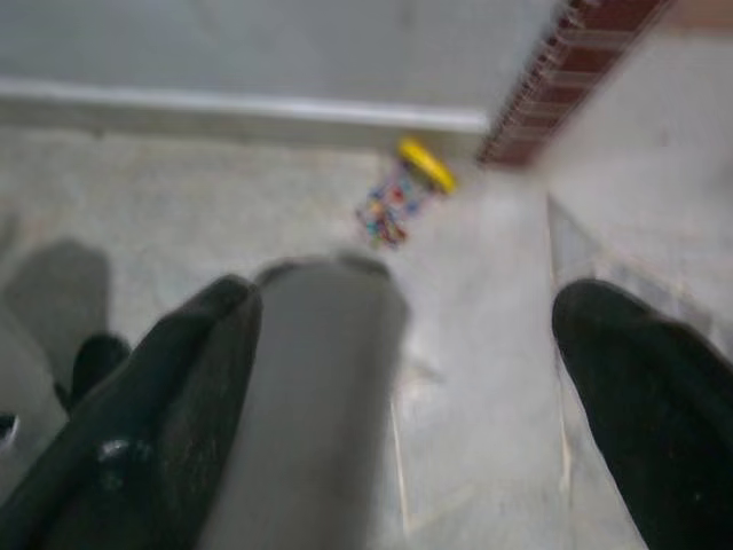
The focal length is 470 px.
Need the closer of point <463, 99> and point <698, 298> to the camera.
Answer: Point <463, 99>
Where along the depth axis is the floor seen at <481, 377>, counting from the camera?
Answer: About 22.5 inches
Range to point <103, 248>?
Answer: About 23.3 inches
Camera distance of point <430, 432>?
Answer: About 22.1 inches
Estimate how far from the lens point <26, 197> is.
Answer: About 23.6 inches
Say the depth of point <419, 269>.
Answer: About 23.2 inches
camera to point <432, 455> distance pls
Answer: About 21.9 inches
